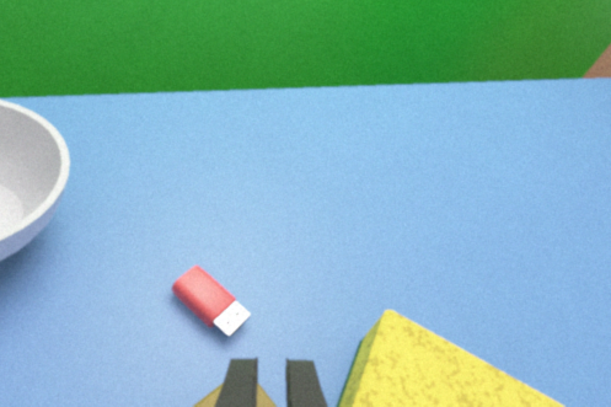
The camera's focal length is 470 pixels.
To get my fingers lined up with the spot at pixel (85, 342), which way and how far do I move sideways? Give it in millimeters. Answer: left: 75
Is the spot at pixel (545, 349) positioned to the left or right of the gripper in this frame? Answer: right
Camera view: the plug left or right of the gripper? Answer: left
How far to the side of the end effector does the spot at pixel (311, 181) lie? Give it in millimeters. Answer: right: 23
